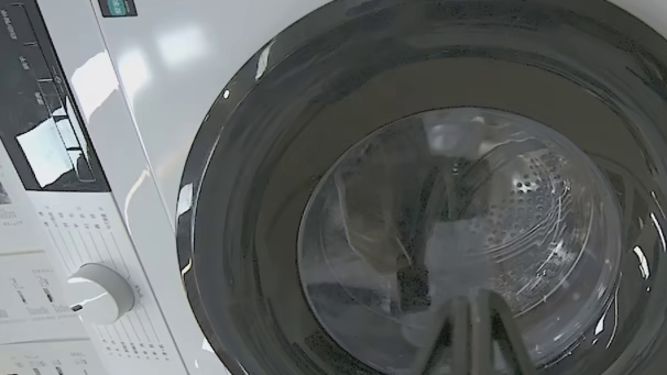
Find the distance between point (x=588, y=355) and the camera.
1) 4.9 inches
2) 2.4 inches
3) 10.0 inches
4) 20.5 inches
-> 4)
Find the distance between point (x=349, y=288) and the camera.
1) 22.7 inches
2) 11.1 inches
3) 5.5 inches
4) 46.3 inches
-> 1)
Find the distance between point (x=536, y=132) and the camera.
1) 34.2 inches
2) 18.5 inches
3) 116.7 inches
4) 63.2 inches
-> 2)
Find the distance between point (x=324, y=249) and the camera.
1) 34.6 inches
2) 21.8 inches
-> 2)
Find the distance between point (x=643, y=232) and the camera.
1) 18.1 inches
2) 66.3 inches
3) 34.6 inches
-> 1)
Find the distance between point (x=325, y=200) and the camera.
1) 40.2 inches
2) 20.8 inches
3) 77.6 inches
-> 2)
